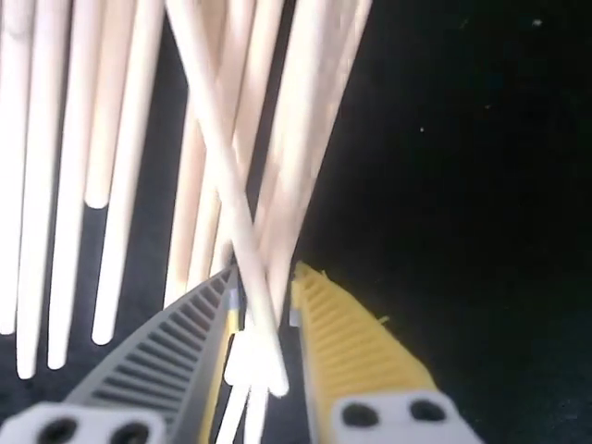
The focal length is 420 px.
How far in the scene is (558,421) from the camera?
15.6 cm

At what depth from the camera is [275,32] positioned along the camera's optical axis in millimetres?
103

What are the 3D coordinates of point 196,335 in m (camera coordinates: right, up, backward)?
(-0.021, -0.028, -0.097)

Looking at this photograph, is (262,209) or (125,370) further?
(262,209)

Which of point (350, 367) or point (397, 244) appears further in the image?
point (397, 244)

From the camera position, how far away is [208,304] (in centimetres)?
10.8

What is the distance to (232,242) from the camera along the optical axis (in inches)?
4.78

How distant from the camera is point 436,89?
0.11 meters

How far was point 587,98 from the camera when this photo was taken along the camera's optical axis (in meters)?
0.11

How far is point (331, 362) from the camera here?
9.0 cm

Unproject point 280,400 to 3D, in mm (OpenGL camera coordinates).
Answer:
(-2, -66, -150)

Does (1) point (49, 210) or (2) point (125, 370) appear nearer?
(2) point (125, 370)

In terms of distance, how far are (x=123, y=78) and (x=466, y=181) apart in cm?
9.5

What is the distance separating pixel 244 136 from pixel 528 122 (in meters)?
0.07

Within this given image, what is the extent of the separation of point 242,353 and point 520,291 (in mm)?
90

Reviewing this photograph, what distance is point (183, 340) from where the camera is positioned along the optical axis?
95 mm

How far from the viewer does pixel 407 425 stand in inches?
2.73

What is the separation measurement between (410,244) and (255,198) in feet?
0.16

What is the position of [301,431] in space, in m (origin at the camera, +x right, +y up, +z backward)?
(0.006, -0.081, -0.159)

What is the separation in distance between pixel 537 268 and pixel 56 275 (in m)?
0.15

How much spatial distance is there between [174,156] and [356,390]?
0.244 feet
